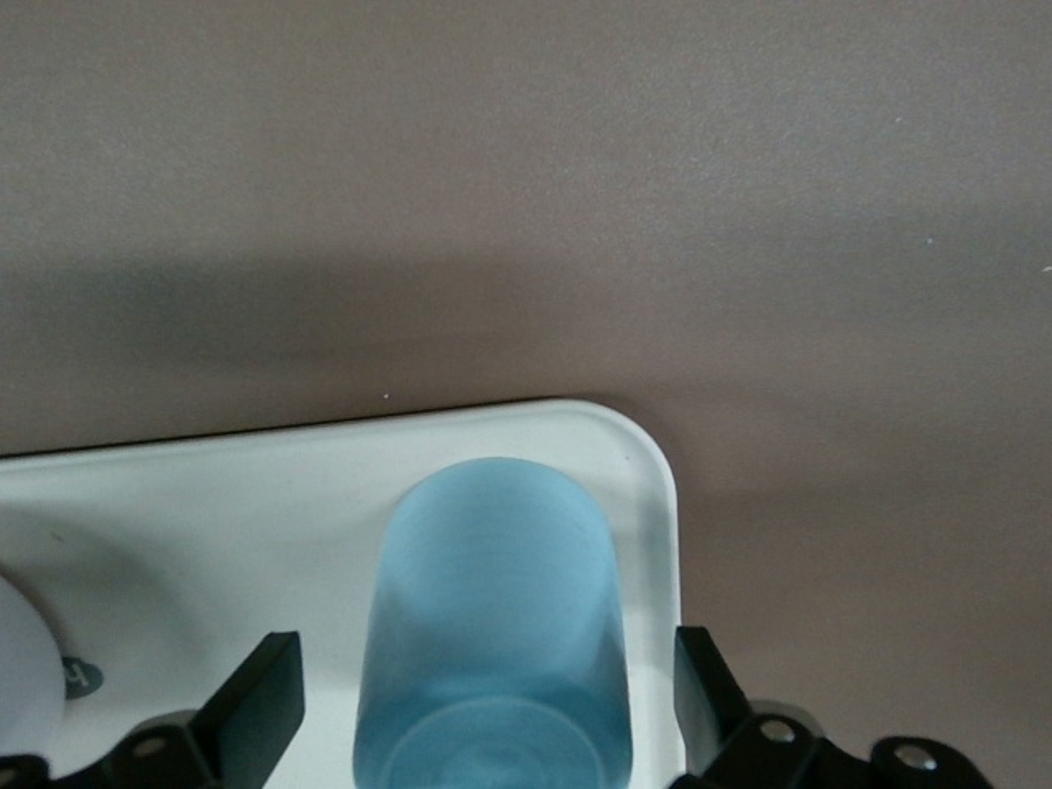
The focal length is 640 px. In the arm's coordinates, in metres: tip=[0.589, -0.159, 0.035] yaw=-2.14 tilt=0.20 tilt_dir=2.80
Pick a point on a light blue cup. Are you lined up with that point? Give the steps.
Light blue cup: at (495, 686)
Where the gripper would land: (492, 554)
Offset right in the image ≈ 0.002 m
Offset up in the image ≈ 0.021 m (as if seen from straight overhead; perspective puts the point's pixel below the landing spot)
Image right, in the arm's axes = (cos(yaw), sin(yaw)) = (cos(-2.14), sin(-2.14)) = (-0.539, -0.842)
Image up, in the arm's axes = (-sin(yaw), cos(yaw)) = (0.842, -0.539)
Move = offset right · image right + offset up · image up = 0.002 · (-0.539, -0.842) + 0.021 · (0.842, -0.539) = (0.017, -0.013) m
Target = tip + move = (0.589, -0.159) + (0.017, -0.013) = (0.606, -0.172) m
Distance to move = √(0.017² + (-0.013)²) = 0.021 m
Lined up (within 0.02 m)? 0.021 ≥ 0.02, so no
